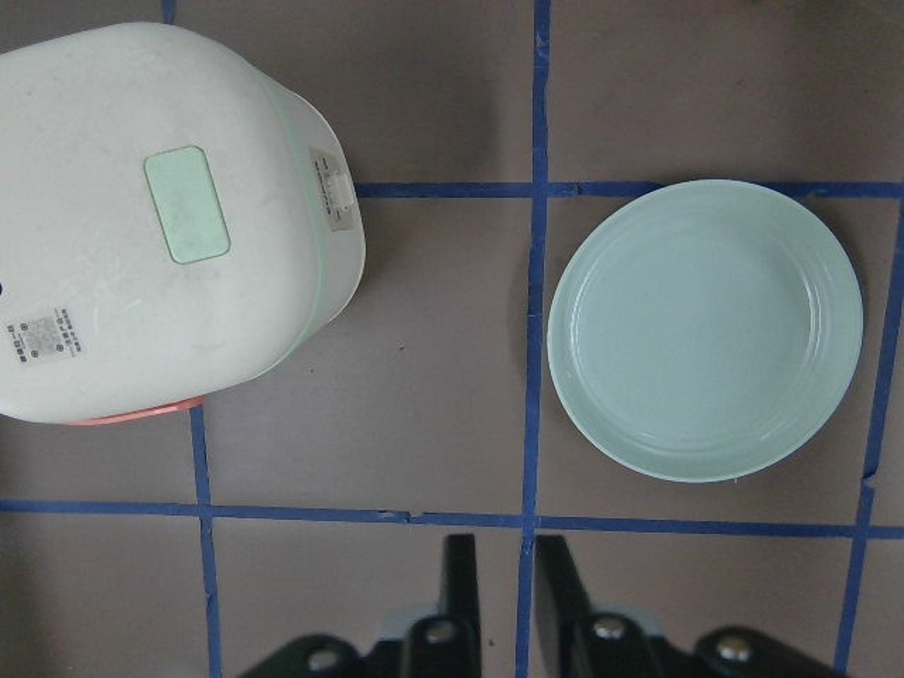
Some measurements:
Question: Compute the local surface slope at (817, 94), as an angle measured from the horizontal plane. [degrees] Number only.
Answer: 0

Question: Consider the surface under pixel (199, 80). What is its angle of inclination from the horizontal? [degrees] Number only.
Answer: 24

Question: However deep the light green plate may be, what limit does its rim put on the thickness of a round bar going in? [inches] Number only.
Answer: 7.4

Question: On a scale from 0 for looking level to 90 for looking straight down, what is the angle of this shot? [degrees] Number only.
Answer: 77

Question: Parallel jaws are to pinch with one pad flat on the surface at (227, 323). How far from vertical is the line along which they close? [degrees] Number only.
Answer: 15

